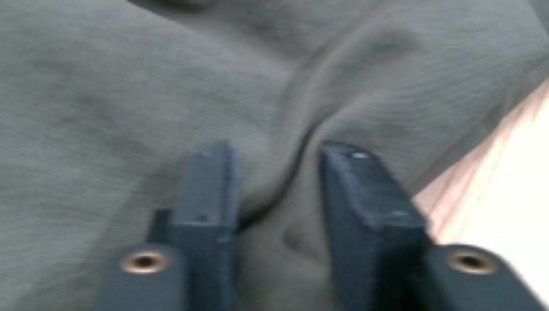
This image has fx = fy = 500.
Q: So how far away from us is the spot at (291, 142) in this picture, in cm?
A: Close to 10.1 cm.
Q: Give me the range from the camera to the spot at (492, 270). Use cm.
A: It's 7.0 cm away.
Q: Which of these is closer to the viewer: the spot at (511, 69) or the spot at (83, 284)?
A: It's the spot at (83, 284).
Q: What's the distance from my viewpoint to the spot at (1, 154), in cm?
A: About 9.7 cm from the camera.
Q: If I'm looking through this camera, how far away is the spot at (422, 42), in cm?
A: Roughly 11.6 cm.
Q: Give me the direct distance from the spot at (83, 284) to the spot at (1, 154). Use cm.
A: They're about 3.3 cm apart.
Q: dist the spot at (511, 69) to the spot at (492, 270), in cm?
A: Somewhere around 6.5 cm.
